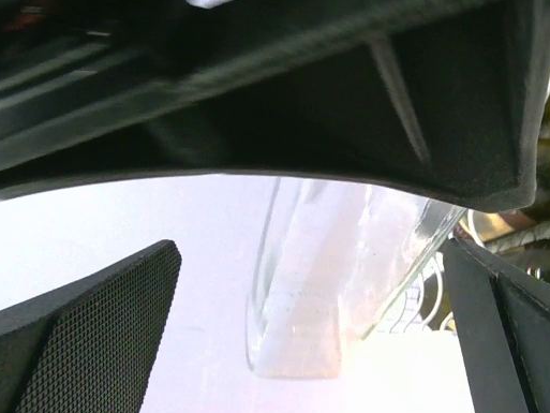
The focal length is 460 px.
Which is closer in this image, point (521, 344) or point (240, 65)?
point (240, 65)

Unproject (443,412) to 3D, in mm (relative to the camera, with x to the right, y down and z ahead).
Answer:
(214, 262, 573)

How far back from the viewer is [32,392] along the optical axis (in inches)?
3.21

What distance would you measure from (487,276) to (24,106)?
3.99 inches

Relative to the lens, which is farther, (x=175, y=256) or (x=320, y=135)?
(x=175, y=256)

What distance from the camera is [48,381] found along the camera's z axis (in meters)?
0.086

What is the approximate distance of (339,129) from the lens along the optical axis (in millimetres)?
92

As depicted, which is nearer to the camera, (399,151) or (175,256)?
(399,151)

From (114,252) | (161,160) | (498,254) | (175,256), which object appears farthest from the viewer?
(114,252)

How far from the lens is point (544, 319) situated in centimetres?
8.1

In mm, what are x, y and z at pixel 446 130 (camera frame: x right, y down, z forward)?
(35, -16, 91)

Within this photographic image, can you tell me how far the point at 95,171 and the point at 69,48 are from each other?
0.022m

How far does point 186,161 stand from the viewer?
0.087 metres

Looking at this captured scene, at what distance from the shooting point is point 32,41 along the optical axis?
0.079m

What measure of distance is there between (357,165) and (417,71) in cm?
2.8

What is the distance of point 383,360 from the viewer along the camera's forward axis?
65.3cm

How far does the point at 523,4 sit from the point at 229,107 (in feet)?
0.163

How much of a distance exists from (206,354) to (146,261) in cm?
53.3

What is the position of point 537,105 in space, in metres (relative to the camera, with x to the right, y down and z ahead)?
(0.049, -0.019, 0.081)

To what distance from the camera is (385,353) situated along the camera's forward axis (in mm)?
656

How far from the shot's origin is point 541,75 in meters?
0.072

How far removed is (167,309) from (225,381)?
1.688 feet

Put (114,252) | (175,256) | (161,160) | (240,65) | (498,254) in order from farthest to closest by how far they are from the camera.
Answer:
(114,252) > (498,254) > (175,256) > (161,160) > (240,65)
